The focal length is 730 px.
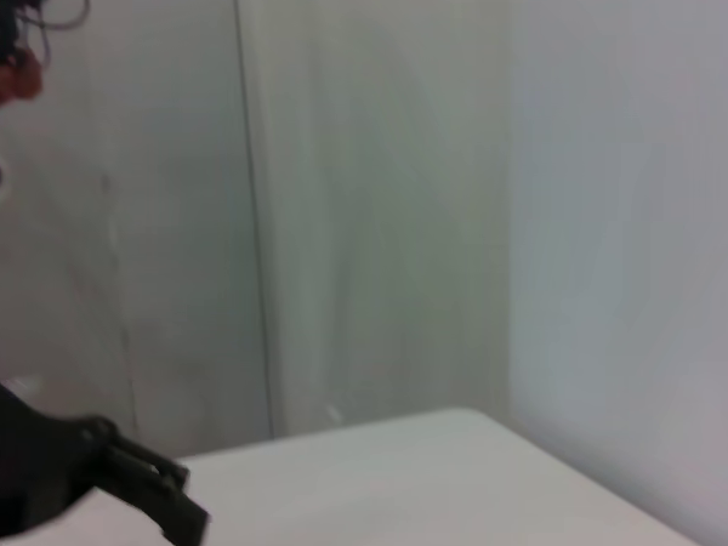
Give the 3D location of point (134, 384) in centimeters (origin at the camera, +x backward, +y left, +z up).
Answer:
(-150.5, 46.6, -22.5)

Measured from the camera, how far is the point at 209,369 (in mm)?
1533

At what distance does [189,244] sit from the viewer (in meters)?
1.502

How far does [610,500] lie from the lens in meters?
0.602

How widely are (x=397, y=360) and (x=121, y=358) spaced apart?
28.66 inches

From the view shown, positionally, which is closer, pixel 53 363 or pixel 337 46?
pixel 337 46

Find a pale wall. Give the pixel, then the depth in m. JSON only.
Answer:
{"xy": [462, 222], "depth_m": 0.799}

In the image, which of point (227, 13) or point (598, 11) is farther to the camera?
point (227, 13)

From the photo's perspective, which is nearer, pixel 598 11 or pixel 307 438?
pixel 598 11

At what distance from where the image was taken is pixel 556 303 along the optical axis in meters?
0.661

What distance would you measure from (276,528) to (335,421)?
0.672 meters

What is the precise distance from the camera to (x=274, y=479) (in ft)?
2.158

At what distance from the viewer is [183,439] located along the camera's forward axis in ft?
5.059

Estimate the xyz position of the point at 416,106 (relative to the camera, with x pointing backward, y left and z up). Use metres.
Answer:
(-0.865, -0.062, 0.197)

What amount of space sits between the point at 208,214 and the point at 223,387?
0.363 metres

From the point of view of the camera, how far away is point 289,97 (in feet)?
4.054

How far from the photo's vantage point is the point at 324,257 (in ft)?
3.894

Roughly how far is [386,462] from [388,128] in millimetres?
437
